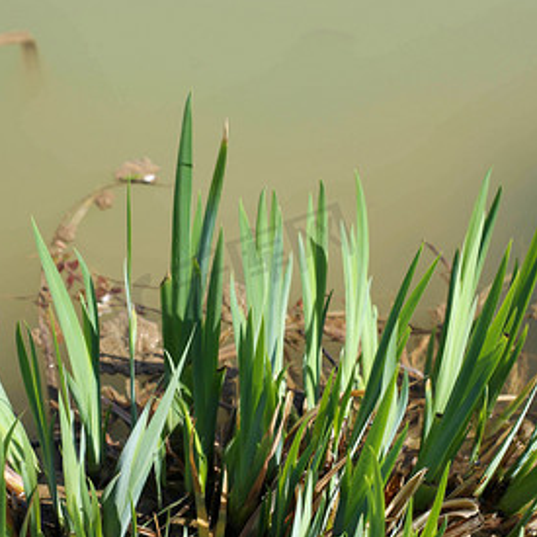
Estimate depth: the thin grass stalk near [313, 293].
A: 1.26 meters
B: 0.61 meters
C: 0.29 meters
A
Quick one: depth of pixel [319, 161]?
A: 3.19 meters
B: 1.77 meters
B
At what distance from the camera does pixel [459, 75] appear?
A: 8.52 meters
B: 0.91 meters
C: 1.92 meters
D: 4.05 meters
C
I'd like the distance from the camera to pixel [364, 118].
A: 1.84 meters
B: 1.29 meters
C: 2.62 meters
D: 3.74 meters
A
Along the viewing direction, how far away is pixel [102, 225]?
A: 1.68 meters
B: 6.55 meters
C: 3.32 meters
A
